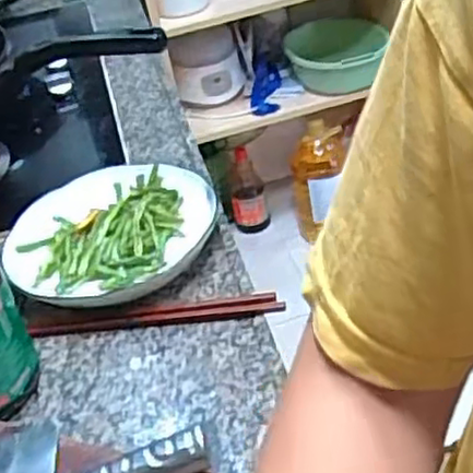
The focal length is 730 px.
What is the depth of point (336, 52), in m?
1.885
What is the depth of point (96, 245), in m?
0.777
